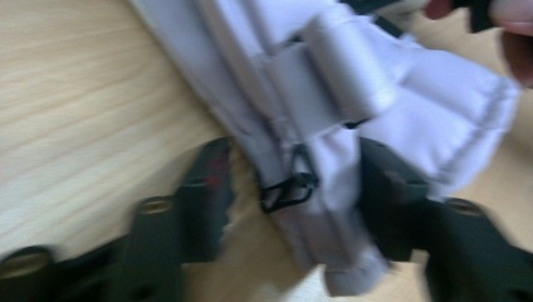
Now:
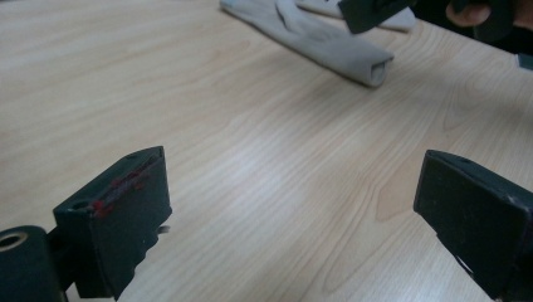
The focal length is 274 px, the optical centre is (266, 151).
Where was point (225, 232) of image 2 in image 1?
out of view
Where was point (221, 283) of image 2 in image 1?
out of view
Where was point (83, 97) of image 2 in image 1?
out of view
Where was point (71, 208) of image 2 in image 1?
on the gripper
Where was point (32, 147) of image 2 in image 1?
out of view
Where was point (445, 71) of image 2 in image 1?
[477, 45]
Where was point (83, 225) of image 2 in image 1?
on the gripper
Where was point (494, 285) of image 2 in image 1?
on the gripper
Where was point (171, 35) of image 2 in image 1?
out of view
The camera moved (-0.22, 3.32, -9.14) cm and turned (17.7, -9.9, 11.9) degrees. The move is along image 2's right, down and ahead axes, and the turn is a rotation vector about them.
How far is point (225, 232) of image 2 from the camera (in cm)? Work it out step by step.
In image 1: out of view, so can't triangulate
Depth ≈ 15.6 cm
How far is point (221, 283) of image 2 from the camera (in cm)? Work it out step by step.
In image 1: out of view, so can't triangulate
Depth ≈ 13.8 cm
